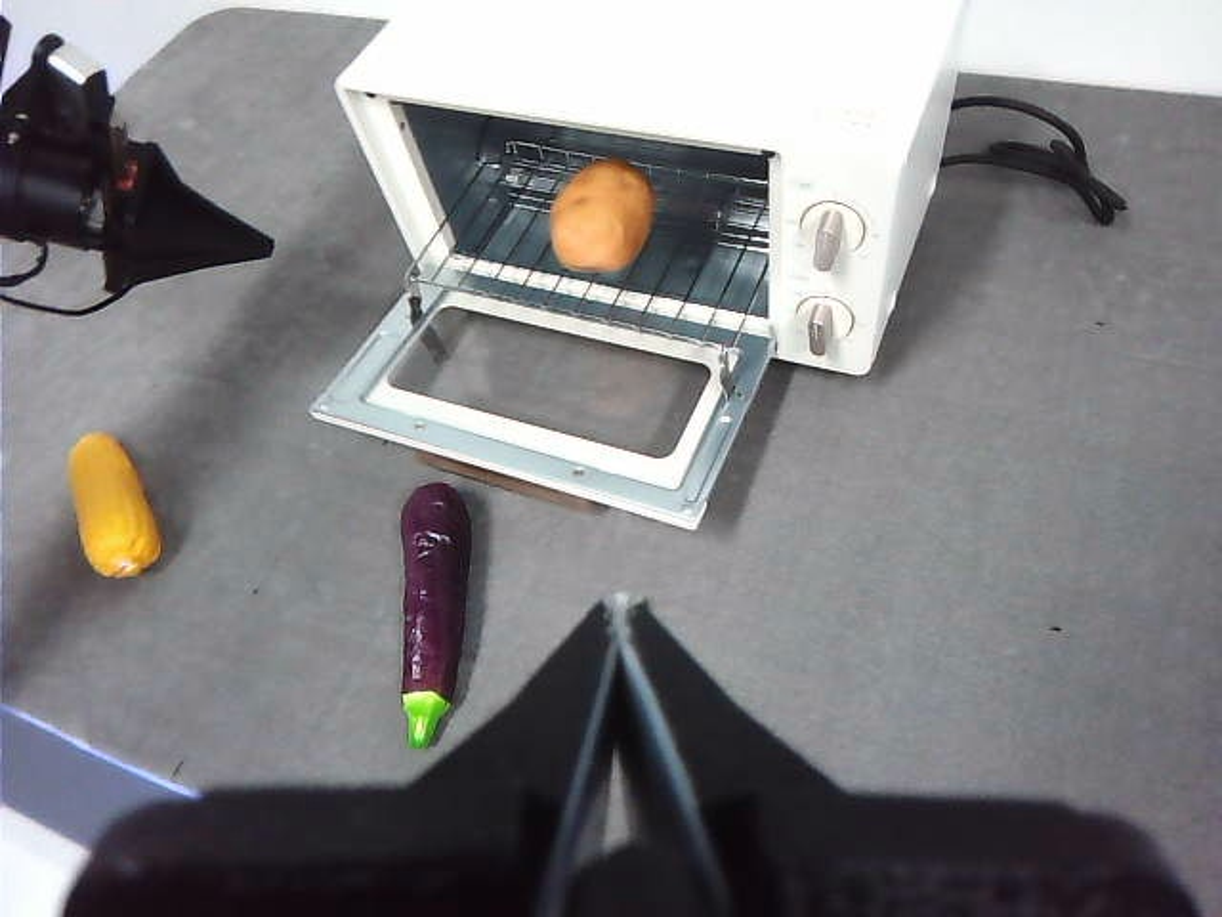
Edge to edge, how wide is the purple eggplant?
3.8 cm
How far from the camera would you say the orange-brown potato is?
55.6 cm
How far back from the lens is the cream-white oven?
49.2 cm
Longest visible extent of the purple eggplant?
16.2 cm
